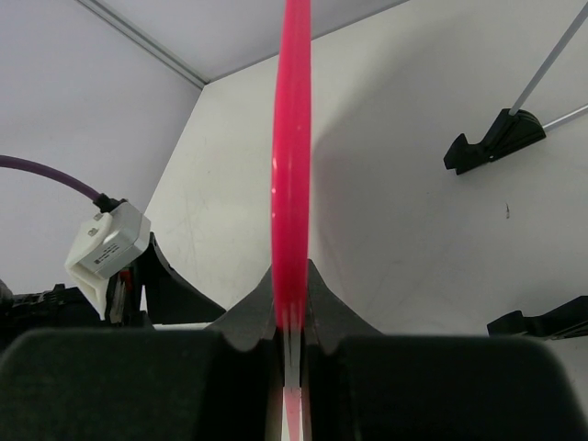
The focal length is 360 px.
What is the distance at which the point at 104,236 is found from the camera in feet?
0.741

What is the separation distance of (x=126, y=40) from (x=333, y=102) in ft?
2.108

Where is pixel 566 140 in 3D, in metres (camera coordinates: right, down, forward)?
(0.205, -0.064, 0.268)

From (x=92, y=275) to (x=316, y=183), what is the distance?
28.8 cm

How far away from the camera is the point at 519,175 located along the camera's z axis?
11.09 inches

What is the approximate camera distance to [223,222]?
580 millimetres

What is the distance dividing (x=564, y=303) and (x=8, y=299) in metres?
0.353

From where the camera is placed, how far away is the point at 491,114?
0.320 metres

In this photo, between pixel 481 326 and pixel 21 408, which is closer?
pixel 21 408

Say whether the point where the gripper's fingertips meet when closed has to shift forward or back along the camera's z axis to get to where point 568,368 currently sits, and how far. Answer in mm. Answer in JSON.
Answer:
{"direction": "forward", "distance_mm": 67}

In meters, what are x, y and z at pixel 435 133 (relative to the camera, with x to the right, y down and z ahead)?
(0.139, -0.091, 0.355)

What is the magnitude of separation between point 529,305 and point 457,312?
0.049 meters

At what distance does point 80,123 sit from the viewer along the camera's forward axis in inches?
32.20

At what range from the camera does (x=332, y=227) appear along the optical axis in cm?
40.5

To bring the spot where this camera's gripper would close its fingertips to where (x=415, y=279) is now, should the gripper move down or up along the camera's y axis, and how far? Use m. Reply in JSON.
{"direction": "down", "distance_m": 0.029}

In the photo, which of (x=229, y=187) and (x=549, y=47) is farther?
(x=229, y=187)

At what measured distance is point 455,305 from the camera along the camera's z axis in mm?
278

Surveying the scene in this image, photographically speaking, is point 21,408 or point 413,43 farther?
point 413,43

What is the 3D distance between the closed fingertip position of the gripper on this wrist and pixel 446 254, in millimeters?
196

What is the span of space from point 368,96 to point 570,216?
27.4 cm

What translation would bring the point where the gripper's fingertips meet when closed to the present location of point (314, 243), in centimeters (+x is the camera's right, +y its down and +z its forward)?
(2.4, 0.4, 26.4)

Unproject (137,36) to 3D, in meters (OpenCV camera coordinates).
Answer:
(-0.378, -0.454, 0.852)

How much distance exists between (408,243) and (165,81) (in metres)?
0.838

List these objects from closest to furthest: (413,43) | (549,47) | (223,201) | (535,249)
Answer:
(535,249)
(549,47)
(413,43)
(223,201)

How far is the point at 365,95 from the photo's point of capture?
456mm

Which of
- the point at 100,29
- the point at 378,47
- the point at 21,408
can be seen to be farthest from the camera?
the point at 100,29

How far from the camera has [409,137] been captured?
377 millimetres
